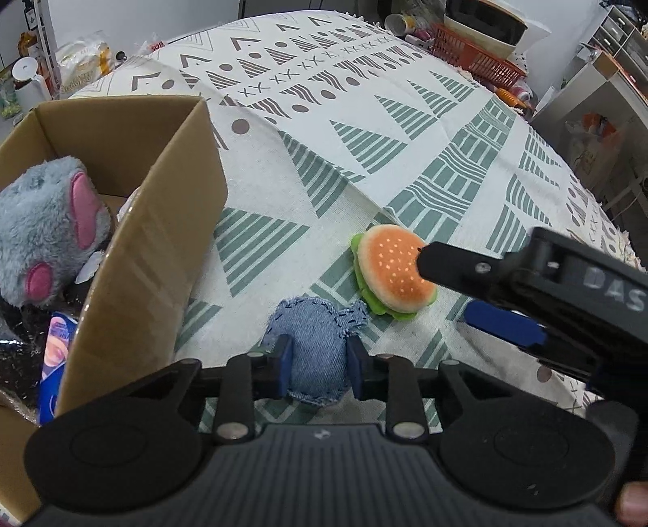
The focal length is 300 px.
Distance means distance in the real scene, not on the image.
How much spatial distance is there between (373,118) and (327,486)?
1.008ft

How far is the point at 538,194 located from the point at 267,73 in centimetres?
34.6

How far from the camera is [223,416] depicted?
6.5cm

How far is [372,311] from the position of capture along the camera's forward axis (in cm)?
17.5

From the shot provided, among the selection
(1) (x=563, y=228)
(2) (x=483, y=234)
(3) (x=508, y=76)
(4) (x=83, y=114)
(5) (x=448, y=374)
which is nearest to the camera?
(5) (x=448, y=374)

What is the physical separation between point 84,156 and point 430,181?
28.1 centimetres

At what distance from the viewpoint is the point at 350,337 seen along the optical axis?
0.477 feet

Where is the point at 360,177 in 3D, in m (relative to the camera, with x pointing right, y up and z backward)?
(0.032, 0.074, -0.230)

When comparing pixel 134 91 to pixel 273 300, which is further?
pixel 134 91

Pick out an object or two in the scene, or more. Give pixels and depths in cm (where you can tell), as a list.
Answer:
- box [162, 227]: 10.8 cm
- grey plush [45, 239]
- burger [395, 272]: 16.6 cm
- cloth [365, 134]: 26.3 cm
- denim pouch [314, 345]: 14.1 cm

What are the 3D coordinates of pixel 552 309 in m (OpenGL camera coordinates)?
(0.070, -0.012, -0.071)

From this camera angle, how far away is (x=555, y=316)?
7.1cm

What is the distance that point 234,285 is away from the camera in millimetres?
180

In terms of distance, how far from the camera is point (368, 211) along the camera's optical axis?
0.206 meters

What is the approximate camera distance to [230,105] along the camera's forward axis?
0.741 feet

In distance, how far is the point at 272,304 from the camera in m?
0.177

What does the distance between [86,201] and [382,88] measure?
32.3cm

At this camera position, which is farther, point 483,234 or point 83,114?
point 483,234
